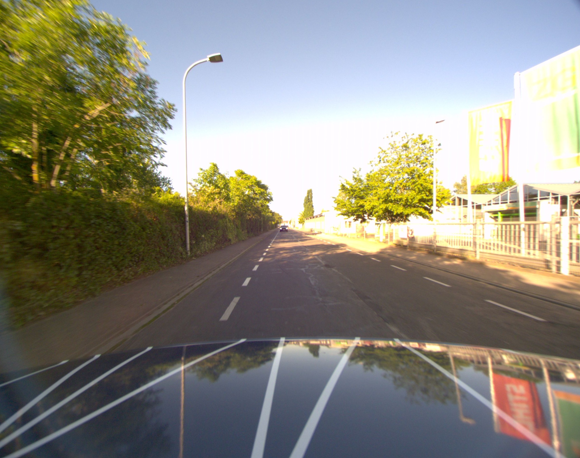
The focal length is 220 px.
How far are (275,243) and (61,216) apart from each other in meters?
16.2

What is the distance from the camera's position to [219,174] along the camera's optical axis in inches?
531

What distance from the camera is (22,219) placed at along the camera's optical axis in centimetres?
362

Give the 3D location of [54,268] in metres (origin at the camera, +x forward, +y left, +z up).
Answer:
(4.00, 4.42, -0.74)

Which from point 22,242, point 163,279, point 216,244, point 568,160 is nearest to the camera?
point 22,242

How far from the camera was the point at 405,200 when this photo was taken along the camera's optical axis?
47.5 ft

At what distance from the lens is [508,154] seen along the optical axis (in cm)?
962

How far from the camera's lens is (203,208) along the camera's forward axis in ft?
41.0

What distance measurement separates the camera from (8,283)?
3336 mm

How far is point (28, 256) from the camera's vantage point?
12.8 feet

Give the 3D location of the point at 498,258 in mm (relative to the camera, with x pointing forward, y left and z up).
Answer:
(8487, -7718, -1091)

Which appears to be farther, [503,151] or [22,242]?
[503,151]

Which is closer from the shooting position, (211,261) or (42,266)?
(42,266)

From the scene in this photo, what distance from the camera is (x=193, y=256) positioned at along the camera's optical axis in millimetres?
10207

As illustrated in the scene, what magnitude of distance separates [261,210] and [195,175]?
18003mm

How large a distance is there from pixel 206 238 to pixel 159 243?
4.63 m

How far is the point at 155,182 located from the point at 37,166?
47.9 metres

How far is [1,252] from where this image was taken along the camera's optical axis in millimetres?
3368

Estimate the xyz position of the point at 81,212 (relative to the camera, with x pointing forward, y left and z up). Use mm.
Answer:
(4687, 4566, 361)

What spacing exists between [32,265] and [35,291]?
1.54ft

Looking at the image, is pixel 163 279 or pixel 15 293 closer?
pixel 15 293

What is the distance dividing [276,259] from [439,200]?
11.1 meters

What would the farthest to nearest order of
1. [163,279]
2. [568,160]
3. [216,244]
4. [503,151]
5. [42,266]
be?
[216,244]
[503,151]
[568,160]
[163,279]
[42,266]
